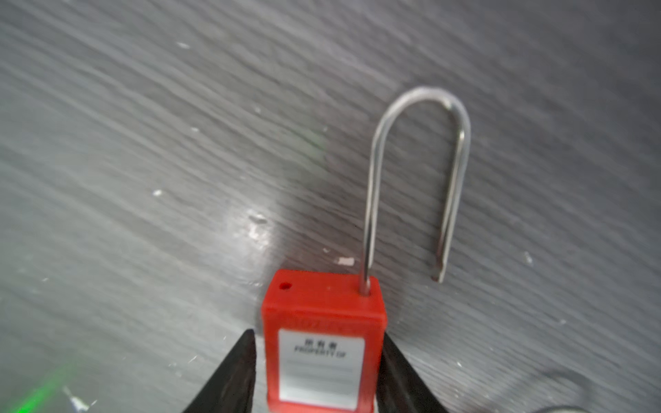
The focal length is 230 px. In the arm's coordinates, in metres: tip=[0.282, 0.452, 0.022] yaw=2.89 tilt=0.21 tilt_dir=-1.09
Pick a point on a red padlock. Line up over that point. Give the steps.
Red padlock: at (324, 320)
Going straight down, the gripper lands at: (313, 340)
Gap right in the picture ≈ 0.006 m
Gap up in the picture ≈ 0.025 m
Picture right, in the arm's axes = (cos(yaw), sin(yaw)) = (cos(2.89), sin(2.89)) = (-0.969, 0.249)
Picture up, in the arm's axes = (-sin(yaw), cos(yaw)) = (-0.249, -0.969)
Move = gap right × picture right + gap up × picture up = 0.006 × (-0.969, 0.249) + 0.025 × (-0.249, -0.969) = (-0.012, -0.023) m
Target = tip + move = (0.282, 0.452) + (-0.012, -0.023) = (0.270, 0.429) m
Distance to move = √((-0.012)² + (-0.023)²) = 0.026 m
Lined up before moving (within 0.02 m)? 0.026 ≥ 0.02, so no
